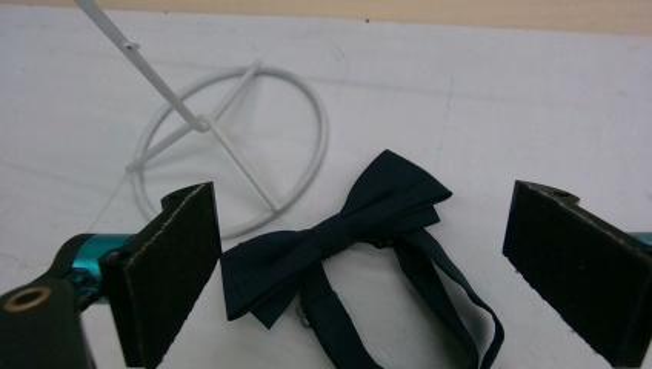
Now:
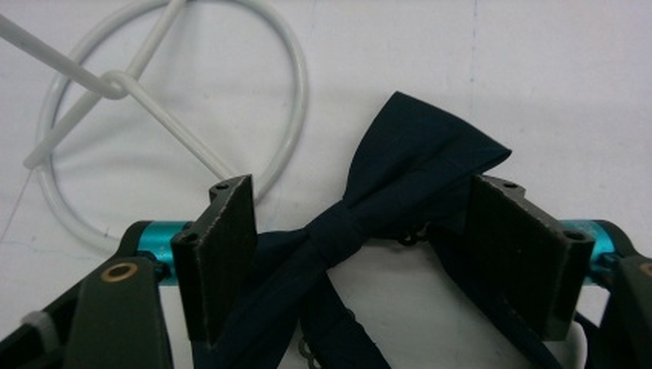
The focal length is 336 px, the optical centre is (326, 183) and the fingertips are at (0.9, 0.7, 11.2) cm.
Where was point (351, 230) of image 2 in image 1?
[342, 232]
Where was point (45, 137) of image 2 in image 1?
[141, 153]
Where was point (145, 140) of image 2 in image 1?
[211, 163]
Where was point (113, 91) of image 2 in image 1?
[201, 126]
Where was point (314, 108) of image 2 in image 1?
[330, 154]
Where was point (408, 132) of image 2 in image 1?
[388, 175]
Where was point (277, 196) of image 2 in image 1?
[296, 208]
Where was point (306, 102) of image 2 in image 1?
[325, 150]
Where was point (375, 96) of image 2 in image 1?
[372, 150]
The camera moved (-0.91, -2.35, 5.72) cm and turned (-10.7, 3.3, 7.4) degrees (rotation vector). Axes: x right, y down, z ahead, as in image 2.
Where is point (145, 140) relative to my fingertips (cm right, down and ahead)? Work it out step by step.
Match in image 1: (211, 163)
Lens distortion: small
Corrected for the turn = (211, 163) rotated by (10.7, -3.3, -7.4) degrees = (180, 115)
Disparity in x = 180 - 145 = 35 px
Pixels from centre = 180 - 326 = -146 px
Depth = (focal length × move right - pixels from centre × move ahead) / disparity = (336 × (-0.91) - (-146) × 5.72) / 35 = (-305.76 - (-835.12)) / 35 = 529.36 / 35 = 15.1 cm
Right of the camera = (x - centre x) × depth / focal length = (145 - 326) × 15.1 / 336 = -8.1 cm
Down from the camera = (y - centre y) × depth / focal length = (140 - 183) × 15.1 / 336 = -1.9 cm
From the fingertips = (right, down, depth) - fingertips = (-8.1, -1.9, 15.1) - (0.9, 0.7, 11.2) = (-9.0, -2.6, 3.9) cm
Would closing now pinch that exact spot? no
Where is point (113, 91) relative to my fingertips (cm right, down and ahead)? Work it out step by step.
Match in image 1: (201, 126)
Lens distortion: small
Corrected for the turn = (201, 126) rotated by (10.7, -3.3, -7.4) degrees = (161, 76)
Disparity in x = 161 - 113 = 48 px
Pixels from centre = 161 - 326 = -165 px
Depth = (focal length × move right - pixels from centre × move ahead) / disparity = (336 × (-0.91) - (-165) × 5.72) / 48 = (-305.76 - (-943.8)) / 48 = 638.04 / 48 = 13.3 cm
Right of the camera = (x - centre x) × depth / focal length = (113 - 326) × 13.3 / 336 = -8.4 cm
Down from the camera = (y - centre y) × depth / focal length = (91 - 183) × 13.3 / 336 = -3.6 cm
From the fingertips = (right, down, depth) - fingertips = (-8.4, -3.6, 13.3) - (0.9, 0.7, 11.2) = (-9.3, -4.3, 2.1) cm
Would closing now pinch that exact spot? no
